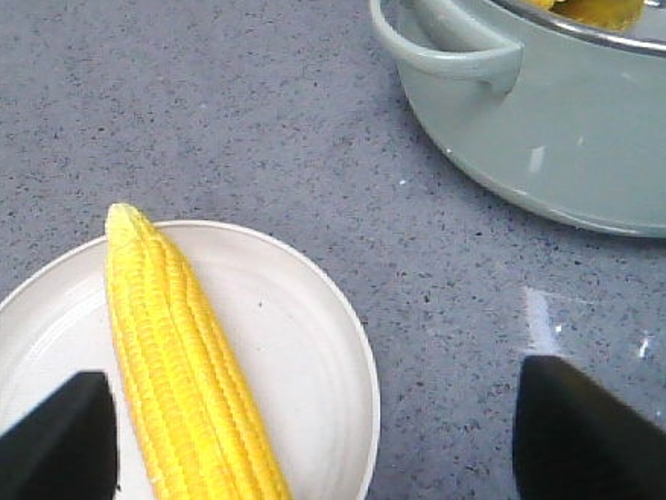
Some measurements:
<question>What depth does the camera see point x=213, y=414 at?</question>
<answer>Looks like 30.1 centimetres.</answer>
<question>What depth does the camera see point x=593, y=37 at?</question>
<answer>Looks like 27.7 centimetres.</answer>
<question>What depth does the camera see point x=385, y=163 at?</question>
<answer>Looks like 42.4 centimetres.</answer>
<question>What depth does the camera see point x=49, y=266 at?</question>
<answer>Looks like 37.1 centimetres.</answer>
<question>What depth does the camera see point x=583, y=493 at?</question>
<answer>Looks like 9.7 centimetres.</answer>
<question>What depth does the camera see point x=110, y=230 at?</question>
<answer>Looks like 35.9 centimetres.</answer>
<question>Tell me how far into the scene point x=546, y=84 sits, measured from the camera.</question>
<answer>About 30.2 centimetres from the camera.</answer>
